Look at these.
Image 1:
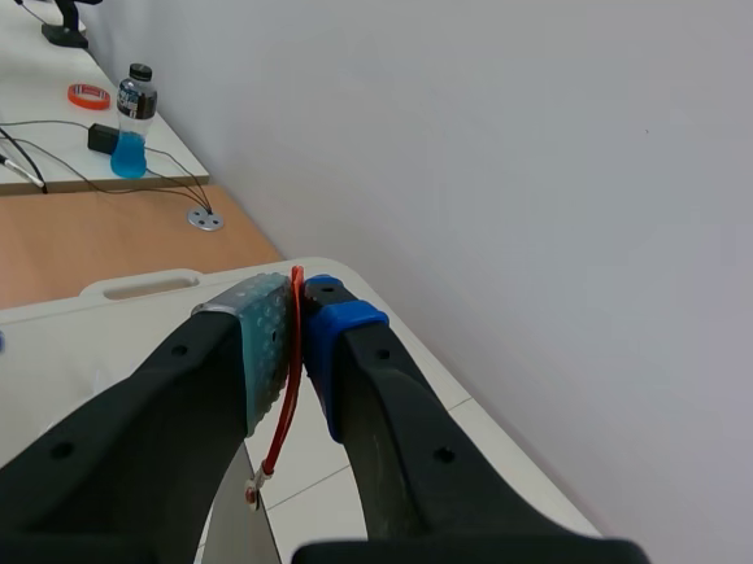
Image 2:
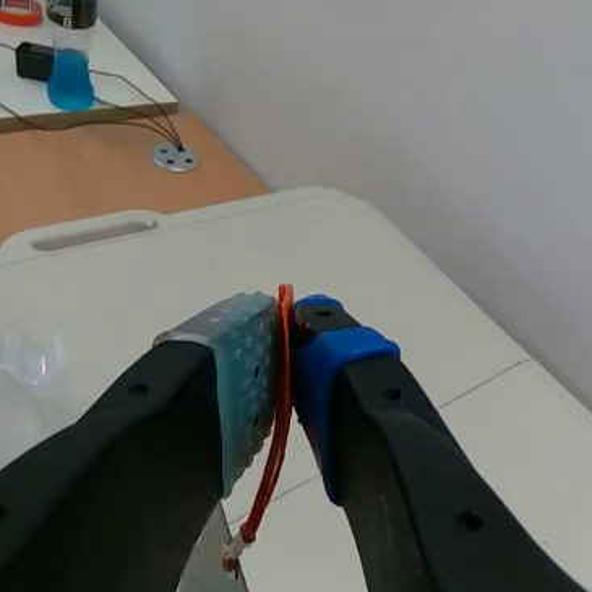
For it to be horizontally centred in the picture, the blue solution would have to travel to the right.
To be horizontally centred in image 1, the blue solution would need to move right.
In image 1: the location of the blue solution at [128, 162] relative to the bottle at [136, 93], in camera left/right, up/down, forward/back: 5.7 cm to the left, 10.7 cm down and 9.6 cm forward
